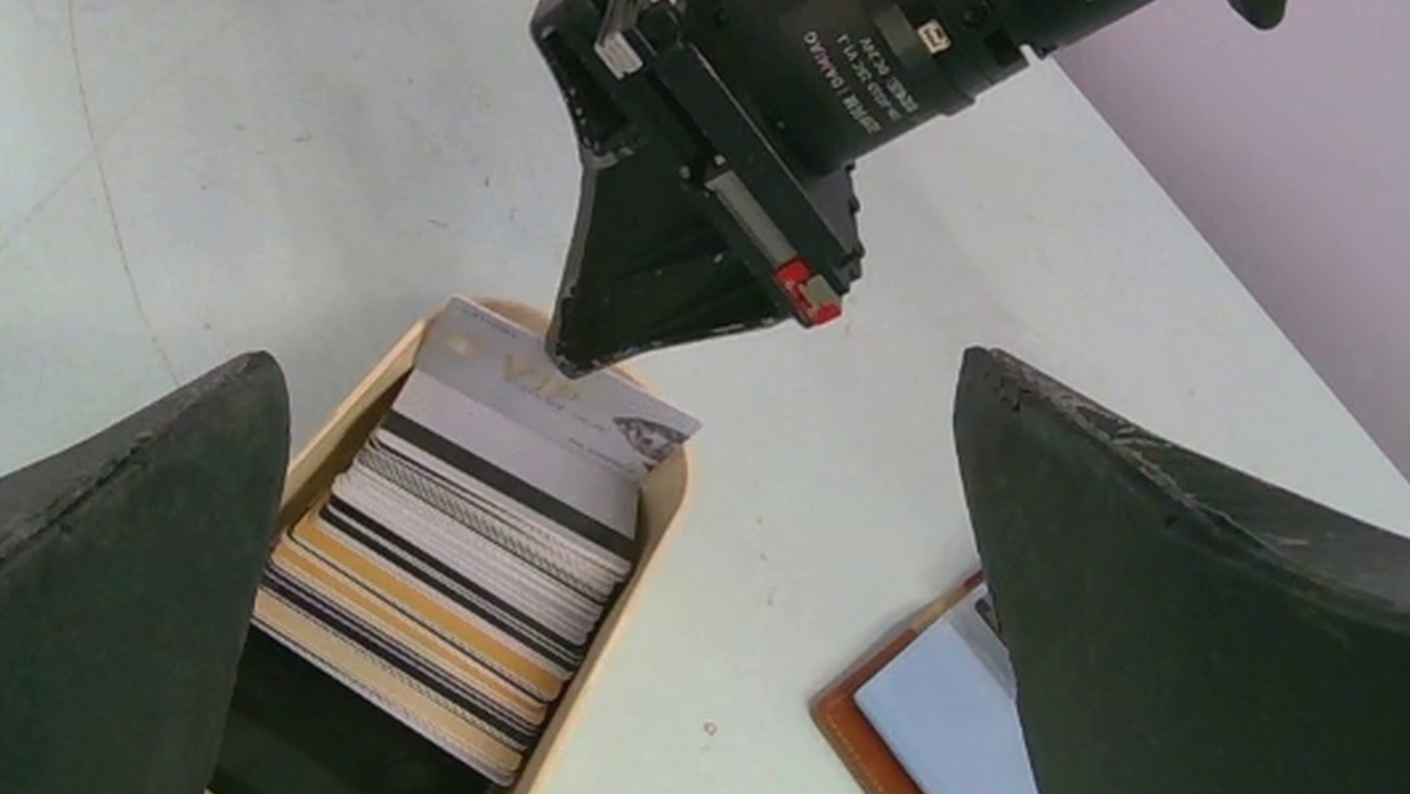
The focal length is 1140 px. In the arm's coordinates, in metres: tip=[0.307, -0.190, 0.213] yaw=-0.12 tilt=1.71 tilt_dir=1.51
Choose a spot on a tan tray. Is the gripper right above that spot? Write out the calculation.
Tan tray: pixel (317, 463)
Spot straight below the gripper: below the picture
Offset right in the picture ~ -0.016 m
Offset up in the picture ~ 0.099 m
Picture right, in the arm's axes = (cos(yaw), sin(yaw)) = (cos(-0.12), sin(-0.12)) = (0.993, -0.120)
Picture up, in the arm's axes = (-sin(yaw), cos(yaw)) = (0.120, 0.993)
Move = offset right * picture right + offset up * picture up = -0.016 * (0.993, -0.120) + 0.099 * (0.120, 0.993) = (-0.004, 0.100) m
New position = tip + move = (0.307, -0.190) + (-0.004, 0.100) = (0.303, -0.090) m
Distance to move = sqrt((-0.004)**2 + 0.100**2) = 0.100 m
Lined up (within 0.02 m)? 0.100 >= 0.02, so no
